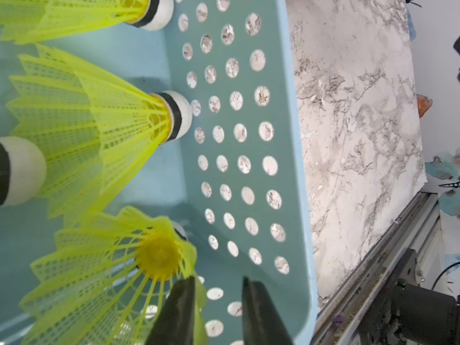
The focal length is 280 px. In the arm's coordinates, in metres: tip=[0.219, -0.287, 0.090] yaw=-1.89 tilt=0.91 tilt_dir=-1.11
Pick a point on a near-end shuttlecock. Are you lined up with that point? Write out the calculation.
Near-end shuttlecock: pixel (98, 126)
Spot straight below the gripper: (122, 248)
Gap right in the image ≈ -0.026 m
Gap up in the image ≈ 0.054 m
Image right, in the arm's axes = (cos(yaw), sin(yaw)) = (cos(-1.89), sin(-1.89)) = (-0.314, -0.949)
Image up, in the arm's axes = (-sin(yaw), cos(yaw)) = (0.949, -0.314)
Move = gap right × image right + gap up × image up = -0.026 × (-0.314, -0.949) + 0.054 × (0.949, -0.314) = (0.059, 0.008) m
Target = tip + move = (0.219, -0.287) + (0.059, 0.008) = (0.278, -0.279) m
Length of the move = √(0.059² + 0.008²) = 0.060 m
Lined up (within 0.02 m)? 0.060 ≥ 0.02, so no
